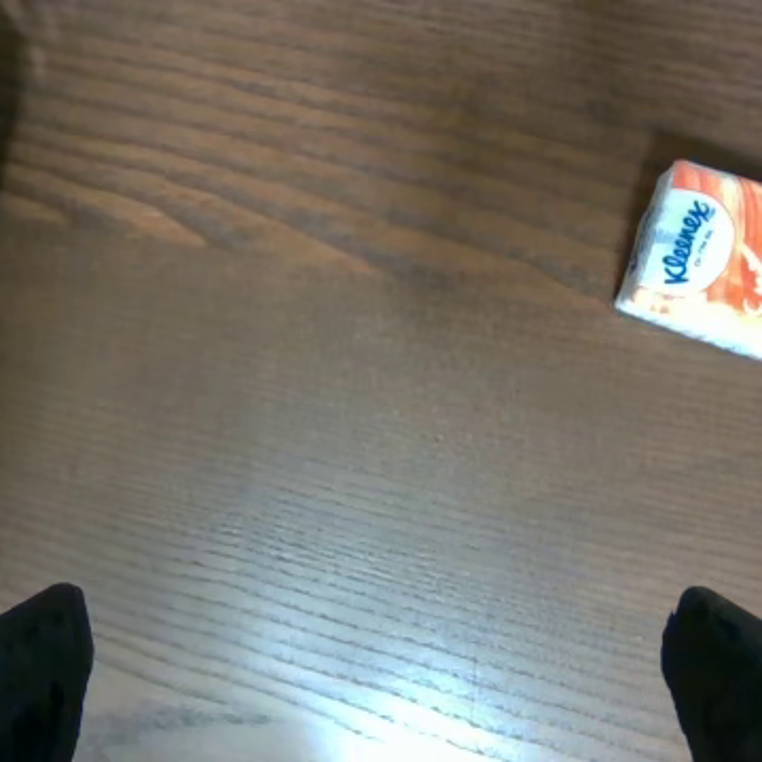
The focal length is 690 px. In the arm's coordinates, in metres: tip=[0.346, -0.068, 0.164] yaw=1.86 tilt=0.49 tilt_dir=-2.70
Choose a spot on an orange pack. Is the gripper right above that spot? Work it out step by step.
Orange pack: at (756, 257)
Going straight down, the gripper lands at: (405, 480)
Error right in the picture ≈ 0.118 m
Error up in the picture ≈ 0.080 m
Picture right, in the arm's axes = (cos(yaw), sin(yaw)) = (cos(1.86), sin(1.86)) = (-0.285, 0.958)
Picture up, in the arm's axes = (-sin(yaw), cos(yaw)) = (-0.958, -0.285)
Move = error right * picture right + error up * picture up = 0.118 * (-0.285, 0.958) + 0.080 * (-0.958, -0.285) = (-0.110, 0.090) m
Target = tip + move = (0.346, -0.068) + (-0.110, 0.090) = (0.236, 0.022) m
Length of the move = sqrt((-0.110)^2 + 0.090^2) = 0.142 m
Lined up (within 0.02 m)? 0.142 >= 0.02, so no
